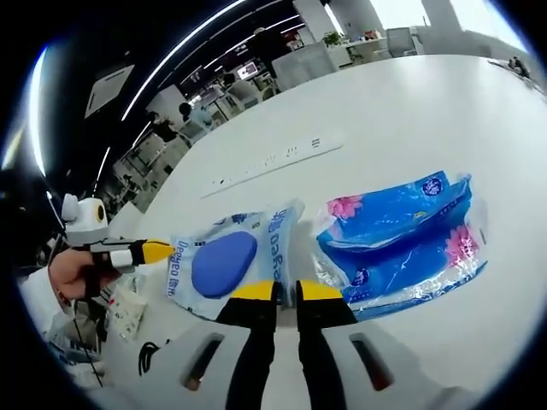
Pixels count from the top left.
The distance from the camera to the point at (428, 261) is 94 millimetres.
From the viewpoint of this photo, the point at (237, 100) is 2474 millimetres away.
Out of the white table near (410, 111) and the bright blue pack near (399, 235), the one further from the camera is the white table.
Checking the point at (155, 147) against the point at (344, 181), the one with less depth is the point at (344, 181).
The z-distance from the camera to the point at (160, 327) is 169 millimetres.
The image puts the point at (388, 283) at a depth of 103 millimetres.
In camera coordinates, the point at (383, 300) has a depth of 97 millimetres.
